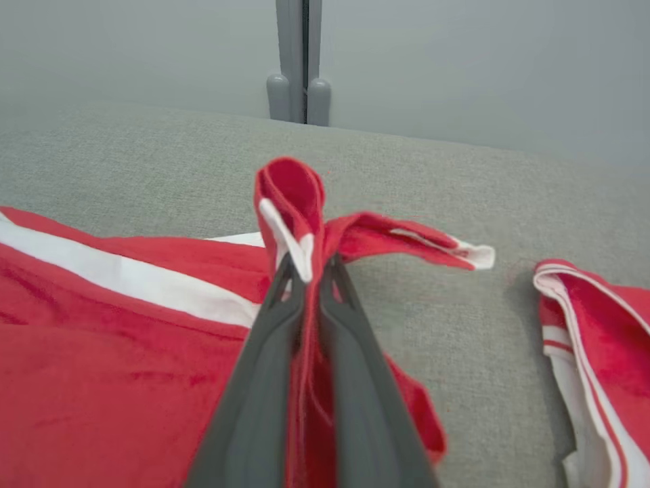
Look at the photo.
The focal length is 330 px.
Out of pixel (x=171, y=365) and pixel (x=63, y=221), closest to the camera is pixel (x=171, y=365).
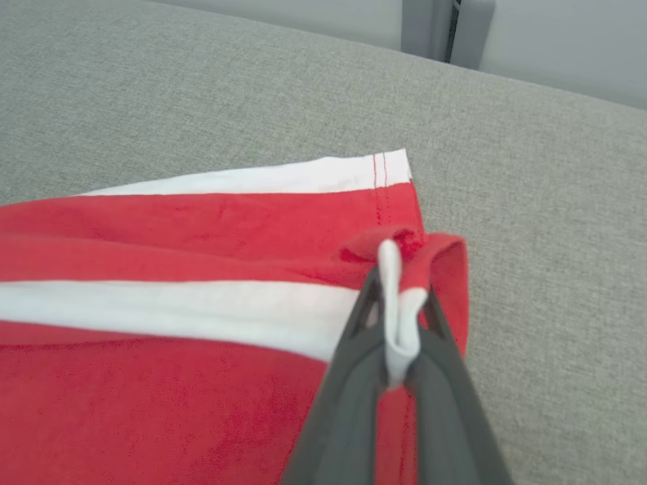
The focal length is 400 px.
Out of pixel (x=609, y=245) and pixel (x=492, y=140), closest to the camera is pixel (x=609, y=245).
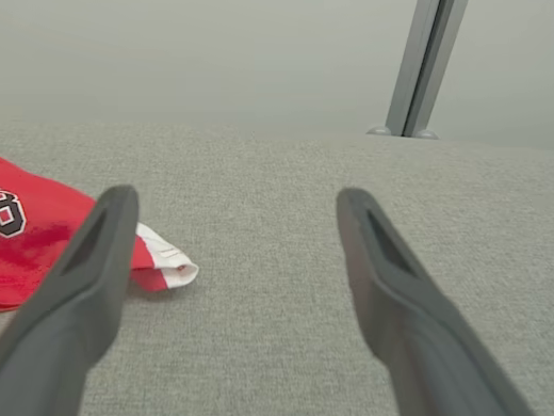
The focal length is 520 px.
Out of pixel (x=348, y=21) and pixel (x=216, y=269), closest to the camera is pixel (x=216, y=269).
